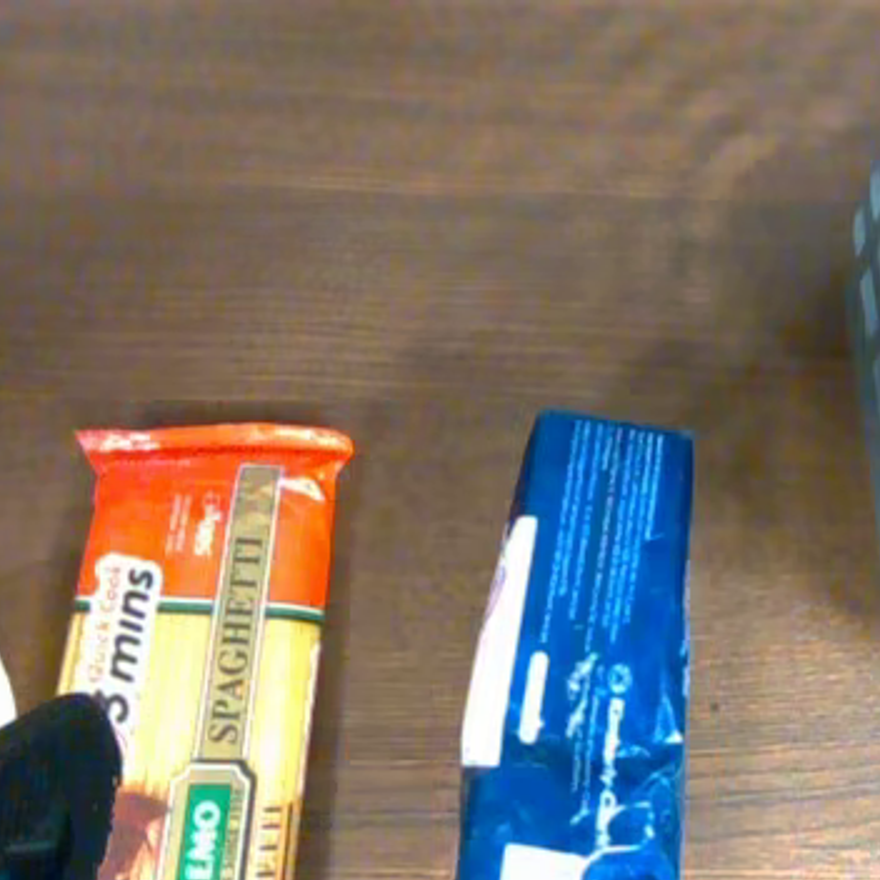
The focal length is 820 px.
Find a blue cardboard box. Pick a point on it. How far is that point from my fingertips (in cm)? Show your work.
Where the fingertips would meet: pixel (543, 738), depth ≈ 9.5 cm
Blue cardboard box: pixel (598, 628), depth ≈ 24.0 cm
Ahead = object depth - fingertip depth = 24.0 - 9.5 = 14.5 cm
Right of the fingertips ≈ 1.5 cm
Down from the fingertips ≈ 1.8 cm
Distance = √(ahead² + right² + down²) = √(14.5² + 1.5² + 1.8²) = 14.7 cm
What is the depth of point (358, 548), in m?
0.318
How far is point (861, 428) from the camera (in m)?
0.340
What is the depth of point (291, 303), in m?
0.354
